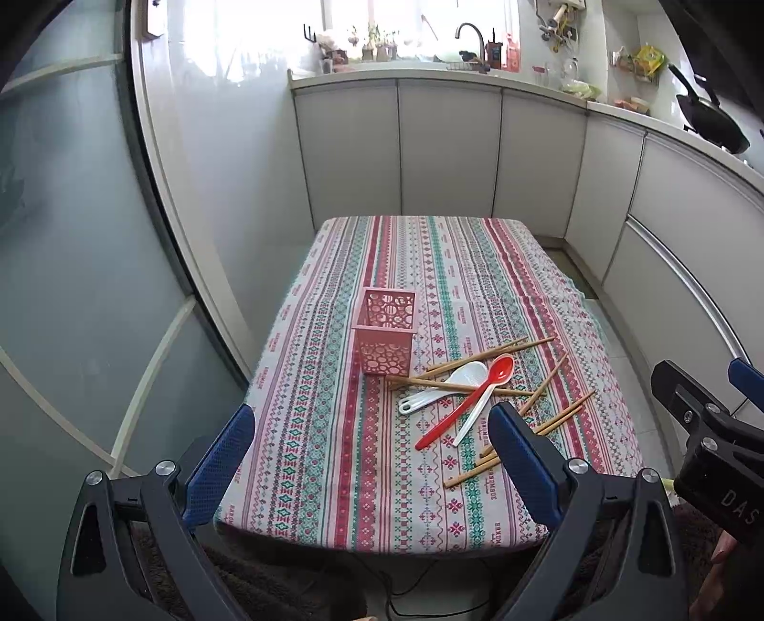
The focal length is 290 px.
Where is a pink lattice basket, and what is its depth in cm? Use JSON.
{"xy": [377, 328], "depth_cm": 34.6}
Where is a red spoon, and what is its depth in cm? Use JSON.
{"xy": [500, 371], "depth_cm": 39.2}
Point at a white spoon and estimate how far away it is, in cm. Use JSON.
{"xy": [473, 374], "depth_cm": 40.0}
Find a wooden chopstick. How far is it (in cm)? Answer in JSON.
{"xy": [399, 380], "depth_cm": 39.2}
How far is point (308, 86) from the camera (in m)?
0.833
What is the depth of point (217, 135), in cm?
51.1
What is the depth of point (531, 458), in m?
0.073
